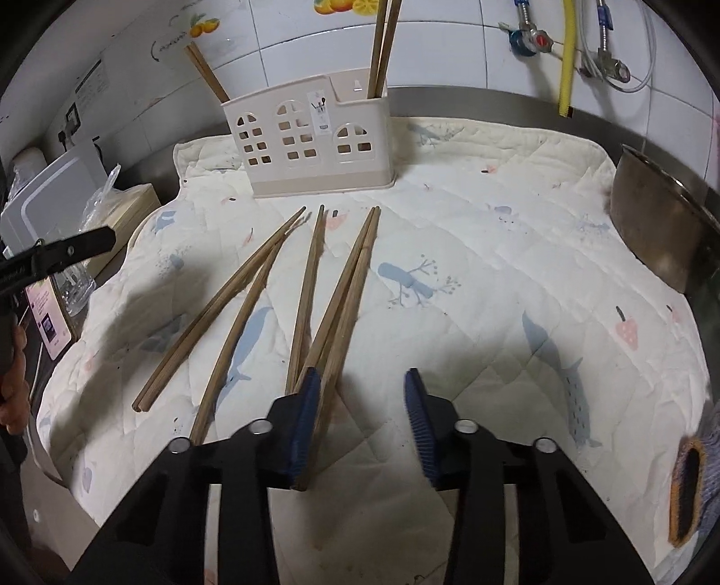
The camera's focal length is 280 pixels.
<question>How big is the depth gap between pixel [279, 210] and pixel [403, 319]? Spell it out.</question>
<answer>Thirteen centimetres</answer>
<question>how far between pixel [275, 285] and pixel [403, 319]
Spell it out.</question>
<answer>Ten centimetres</answer>
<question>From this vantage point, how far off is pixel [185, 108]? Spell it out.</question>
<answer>Thirty-four centimetres</answer>
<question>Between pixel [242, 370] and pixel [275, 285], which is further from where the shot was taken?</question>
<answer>Pixel [275, 285]</answer>
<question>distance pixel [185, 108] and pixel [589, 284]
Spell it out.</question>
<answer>Sixty-five centimetres</answer>
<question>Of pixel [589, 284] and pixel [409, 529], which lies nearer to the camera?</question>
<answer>Pixel [409, 529]</answer>
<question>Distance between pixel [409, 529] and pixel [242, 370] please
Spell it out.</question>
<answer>Thirteen centimetres</answer>
